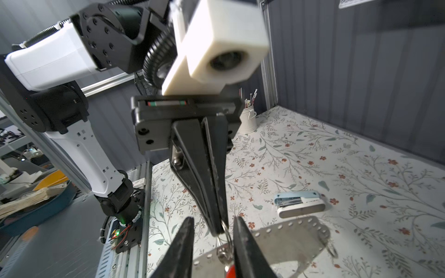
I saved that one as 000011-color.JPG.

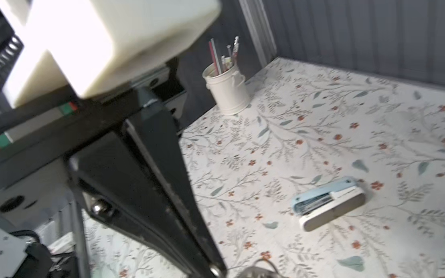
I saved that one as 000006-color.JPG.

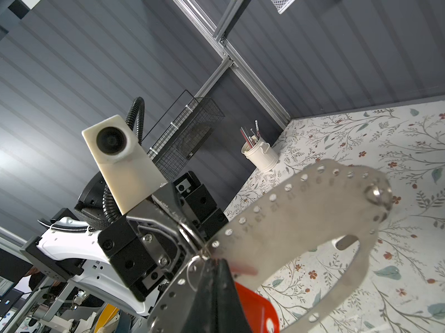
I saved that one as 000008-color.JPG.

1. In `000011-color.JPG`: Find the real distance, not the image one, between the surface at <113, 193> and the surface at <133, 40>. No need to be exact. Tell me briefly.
Estimated: 405 mm.
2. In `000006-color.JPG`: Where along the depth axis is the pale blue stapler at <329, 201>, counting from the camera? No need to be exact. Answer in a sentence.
It's about 403 mm away.
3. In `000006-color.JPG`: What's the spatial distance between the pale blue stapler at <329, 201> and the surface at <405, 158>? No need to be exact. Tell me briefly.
146 mm
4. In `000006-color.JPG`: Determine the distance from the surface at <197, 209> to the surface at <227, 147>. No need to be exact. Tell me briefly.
Around 521 mm, point to point.
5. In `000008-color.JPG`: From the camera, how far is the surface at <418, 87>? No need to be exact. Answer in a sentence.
That's 447 mm.
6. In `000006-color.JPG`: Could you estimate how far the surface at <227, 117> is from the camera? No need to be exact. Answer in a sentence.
The surface at <227, 117> sits about 741 mm away.
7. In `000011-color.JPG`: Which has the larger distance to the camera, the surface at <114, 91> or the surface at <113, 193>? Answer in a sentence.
I think the surface at <114, 91>.
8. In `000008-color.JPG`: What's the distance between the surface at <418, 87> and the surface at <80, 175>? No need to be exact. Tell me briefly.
About 1026 mm apart.
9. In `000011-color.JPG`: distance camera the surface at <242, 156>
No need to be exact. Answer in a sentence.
The depth is 595 mm.
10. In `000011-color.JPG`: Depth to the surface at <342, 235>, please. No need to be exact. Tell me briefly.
Roughly 312 mm from the viewpoint.
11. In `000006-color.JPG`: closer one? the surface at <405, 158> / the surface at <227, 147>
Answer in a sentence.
The nearer one is the surface at <405, 158>.
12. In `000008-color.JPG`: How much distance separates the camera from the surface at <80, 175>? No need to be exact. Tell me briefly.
Maybe 672 mm.
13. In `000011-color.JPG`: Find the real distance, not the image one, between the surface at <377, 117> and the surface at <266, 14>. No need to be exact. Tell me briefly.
Somewhere around 564 mm.
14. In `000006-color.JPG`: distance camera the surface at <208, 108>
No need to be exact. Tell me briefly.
859 mm or so.
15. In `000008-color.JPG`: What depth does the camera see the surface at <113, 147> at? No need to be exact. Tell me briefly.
Looks like 154 mm.
